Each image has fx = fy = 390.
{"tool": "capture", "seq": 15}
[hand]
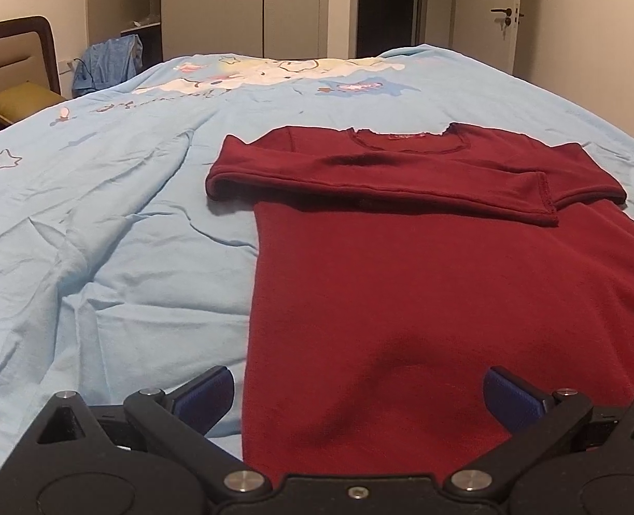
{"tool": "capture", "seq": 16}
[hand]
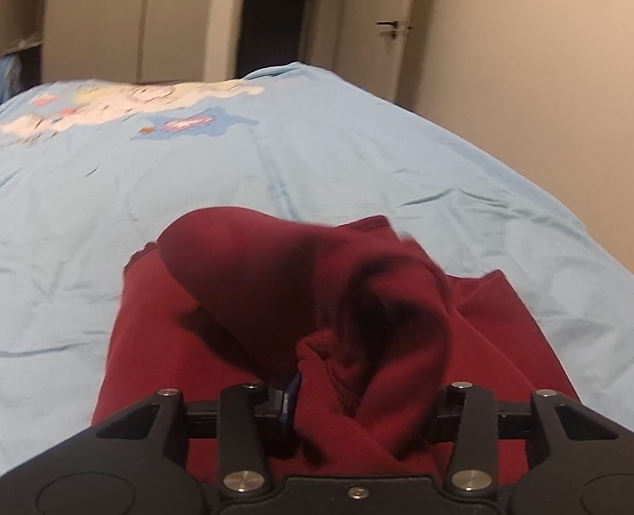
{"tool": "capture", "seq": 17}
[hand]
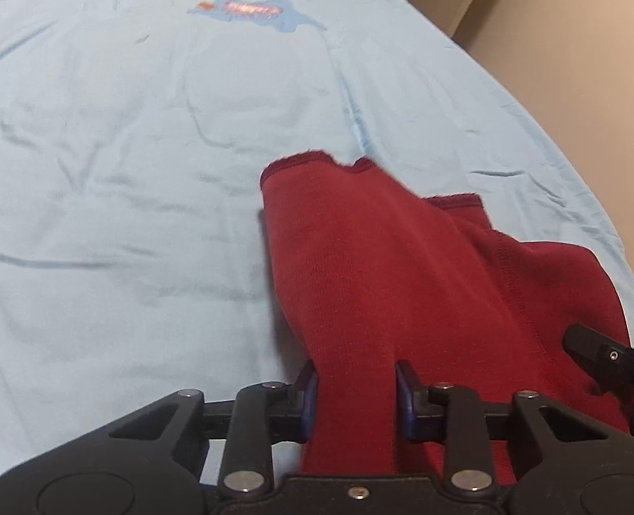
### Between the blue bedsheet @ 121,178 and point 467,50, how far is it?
About 2530 mm

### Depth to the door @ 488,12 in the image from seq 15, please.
About 1990 mm

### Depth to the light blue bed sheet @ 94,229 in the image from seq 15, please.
About 287 mm

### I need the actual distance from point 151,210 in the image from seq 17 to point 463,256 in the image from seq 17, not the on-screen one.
About 197 mm

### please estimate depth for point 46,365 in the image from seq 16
About 204 mm

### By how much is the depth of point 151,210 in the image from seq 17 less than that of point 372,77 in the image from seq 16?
2022 mm

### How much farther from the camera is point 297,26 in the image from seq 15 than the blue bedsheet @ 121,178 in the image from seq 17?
2283 mm

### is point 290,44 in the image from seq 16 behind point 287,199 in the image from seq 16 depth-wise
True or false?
True

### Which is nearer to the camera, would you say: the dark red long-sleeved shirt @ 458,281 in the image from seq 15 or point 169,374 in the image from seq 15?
Point 169,374 in the image from seq 15

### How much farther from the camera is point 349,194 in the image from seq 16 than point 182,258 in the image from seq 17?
268 mm

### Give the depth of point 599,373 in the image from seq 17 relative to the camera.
About 184 mm

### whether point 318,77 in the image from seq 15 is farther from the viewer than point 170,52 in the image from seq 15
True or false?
False

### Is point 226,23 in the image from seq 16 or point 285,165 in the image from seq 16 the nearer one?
Point 285,165 in the image from seq 16

